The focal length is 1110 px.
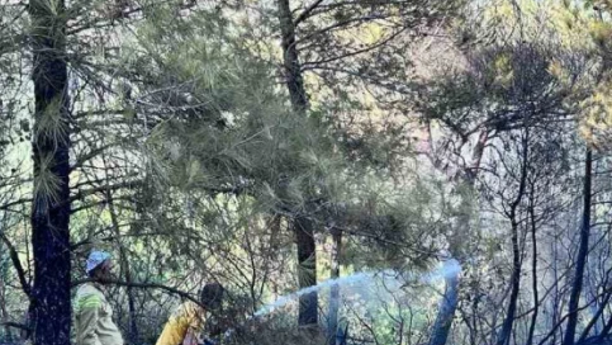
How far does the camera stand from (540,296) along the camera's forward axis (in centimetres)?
1964

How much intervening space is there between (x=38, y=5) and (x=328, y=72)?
20.8 ft

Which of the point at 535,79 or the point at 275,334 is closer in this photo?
the point at 275,334

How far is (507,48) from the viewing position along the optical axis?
42.8ft

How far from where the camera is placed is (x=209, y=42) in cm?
642

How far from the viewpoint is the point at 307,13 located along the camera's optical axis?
466 inches

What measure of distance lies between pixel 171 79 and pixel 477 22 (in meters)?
7.30

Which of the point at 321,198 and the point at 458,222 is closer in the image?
the point at 321,198

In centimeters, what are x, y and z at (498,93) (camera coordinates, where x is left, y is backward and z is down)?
(-230, -1318, -94)

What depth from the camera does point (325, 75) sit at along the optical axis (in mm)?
12296

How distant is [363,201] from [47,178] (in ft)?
6.45

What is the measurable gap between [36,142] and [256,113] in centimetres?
130

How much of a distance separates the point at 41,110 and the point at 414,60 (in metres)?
6.88

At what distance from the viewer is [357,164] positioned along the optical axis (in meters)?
7.60

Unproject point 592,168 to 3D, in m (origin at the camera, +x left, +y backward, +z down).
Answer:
(-4.39, -16.88, -0.07)

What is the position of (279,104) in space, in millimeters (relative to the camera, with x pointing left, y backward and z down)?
(166, -6967, -425)

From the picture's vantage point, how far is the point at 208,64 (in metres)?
5.98

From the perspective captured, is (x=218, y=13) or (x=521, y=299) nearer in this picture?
(x=218, y=13)

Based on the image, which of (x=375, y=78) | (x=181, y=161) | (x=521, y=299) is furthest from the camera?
(x=521, y=299)

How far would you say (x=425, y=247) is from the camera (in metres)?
7.26

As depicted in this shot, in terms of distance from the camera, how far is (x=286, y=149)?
6658 millimetres

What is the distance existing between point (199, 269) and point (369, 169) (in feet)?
4.93

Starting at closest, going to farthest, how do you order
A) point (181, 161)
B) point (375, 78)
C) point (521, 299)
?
point (181, 161)
point (375, 78)
point (521, 299)
